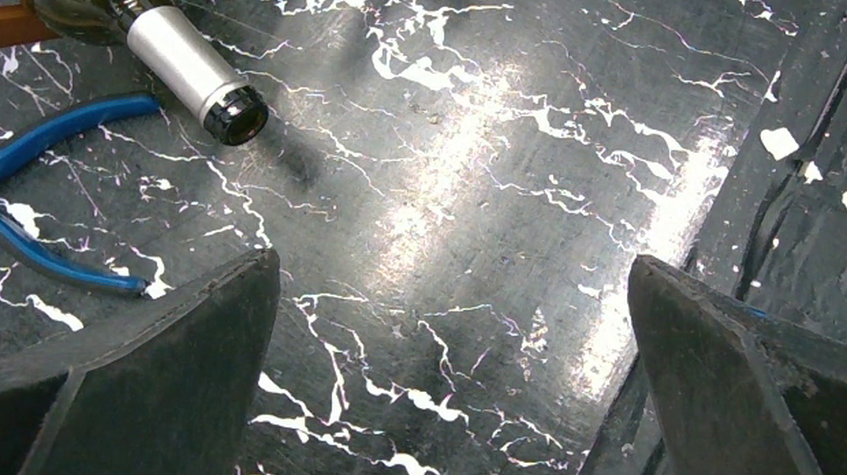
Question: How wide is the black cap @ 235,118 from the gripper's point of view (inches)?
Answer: The black cap @ 235,118: about 1.1 in.

